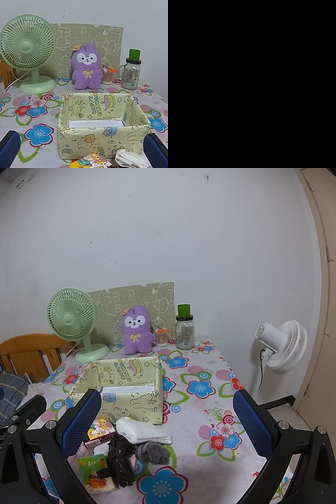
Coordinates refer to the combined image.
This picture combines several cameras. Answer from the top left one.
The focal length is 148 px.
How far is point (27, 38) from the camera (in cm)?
47.0
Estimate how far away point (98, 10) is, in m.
0.645
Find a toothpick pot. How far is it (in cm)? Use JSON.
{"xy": [107, 75], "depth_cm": 70.0}
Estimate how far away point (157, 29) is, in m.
0.691
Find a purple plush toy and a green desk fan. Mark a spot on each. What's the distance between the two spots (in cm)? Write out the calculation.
Purple plush toy: pixel (87, 69), depth ≈ 64.2 cm
Green desk fan: pixel (28, 55), depth ≈ 49.9 cm
Offset in the image plane ≈ 22.0 cm
Depth offset = 64.2 - 49.9 = 14.3 cm
Distance = √(offset in the image plane² + depth offset²) = √(22.0² + 14.3²) = 26.2 cm
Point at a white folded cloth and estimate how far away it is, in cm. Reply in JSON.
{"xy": [131, 158], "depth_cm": 23.9}
